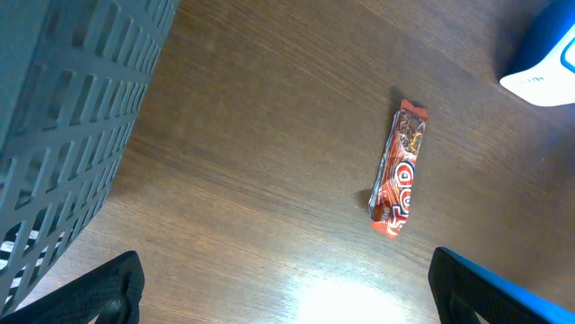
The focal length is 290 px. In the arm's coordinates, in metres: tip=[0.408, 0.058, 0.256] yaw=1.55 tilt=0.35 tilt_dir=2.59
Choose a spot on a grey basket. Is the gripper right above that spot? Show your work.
Grey basket: at (81, 49)
Going straight down, the gripper lands at: (248, 156)
Error right in the picture: about -0.081 m
Error up in the picture: about 0.077 m
Picture right, in the arm's axes = (cos(yaw), sin(yaw)) = (cos(1.55), sin(1.55)) = (0.021, 1.000)
Picture up, in the arm's axes = (-sin(yaw), cos(yaw)) = (-1.000, 0.021)
Move = error right * picture right + error up * picture up = -0.081 * (0.021, 1.000) + 0.077 * (-1.000, 0.021) = (-0.079, -0.079) m
Target = tip + move = (0.408, 0.058) + (-0.079, -0.079) = (0.329, -0.021) m
Length of the move = sqrt((-0.079)^2 + (-0.079)^2) = 0.112 m
Lined up (within 0.02 m)? 0.112 >= 0.02, so no
